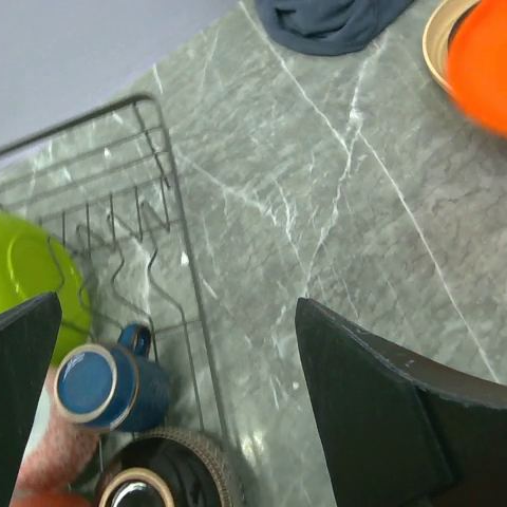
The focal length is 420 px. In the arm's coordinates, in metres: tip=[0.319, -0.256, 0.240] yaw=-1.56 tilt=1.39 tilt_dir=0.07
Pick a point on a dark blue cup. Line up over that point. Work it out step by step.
Dark blue cup: at (111, 388)
Spot straight below the gripper: (268, 405)
Gap right in the image: about -0.089 m
Gap up in the image: about -0.002 m
Image right, in the arm's axes = (cos(yaw), sin(yaw)) = (cos(-1.56), sin(-1.56)) = (0.011, -1.000)
Image up, in the arm's axes = (-sin(yaw), cos(yaw)) = (1.000, 0.011)
Move = gap right * image right + gap up * image up = -0.089 * (0.011, -1.000) + (-0.002) * (1.000, 0.011) = (-0.003, 0.089) m
New position = tip + move = (0.319, -0.256) + (-0.003, 0.089) = (0.316, -0.167) m
Length of the move = sqrt((-0.003)^2 + 0.089^2) = 0.089 m
Lined up before the move (within 0.02 m)? 0.089 >= 0.02, so no
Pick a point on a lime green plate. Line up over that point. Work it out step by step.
Lime green plate: at (5, 252)
Spot straight below the gripper: (268, 405)
Gap right in the image: about -0.184 m
Gap up in the image: about 0.103 m
Image right, in the arm's axes = (cos(yaw), sin(yaw)) = (cos(-1.56), sin(-1.56)) = (0.011, -1.000)
Image up, in the arm's axes = (-sin(yaw), cos(yaw)) = (1.000, 0.011)
Move = gap right * image right + gap up * image up = -0.184 * (0.011, -1.000) + 0.103 * (1.000, 0.011) = (0.101, 0.185) m
New position = tip + move = (0.319, -0.256) + (0.101, 0.185) = (0.420, -0.071) m
Length of the move = sqrt(0.101^2 + 0.185^2) = 0.211 m
Lined up before the move (within 0.02 m)? 0.211 >= 0.02, so no
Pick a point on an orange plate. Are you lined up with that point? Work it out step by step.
Orange plate: at (491, 48)
Spot straight below the gripper: (268, 405)
Gap right in the image: about 0.237 m
Gap up in the image: about 0.302 m
Image right, in the arm's axes = (cos(yaw), sin(yaw)) = (cos(-1.56), sin(-1.56)) = (0.011, -1.000)
Image up, in the arm's axes = (-sin(yaw), cos(yaw)) = (1.000, 0.011)
Move = gap right * image right + gap up * image up = 0.237 * (0.011, -1.000) + 0.302 * (1.000, 0.011) = (0.305, -0.234) m
New position = tip + move = (0.319, -0.256) + (0.305, -0.234) = (0.624, -0.490) m
Length of the move = sqrt(0.305^2 + (-0.234)^2) = 0.384 m
Lined up (within 0.02 m)? 0.384 >= 0.02, so no
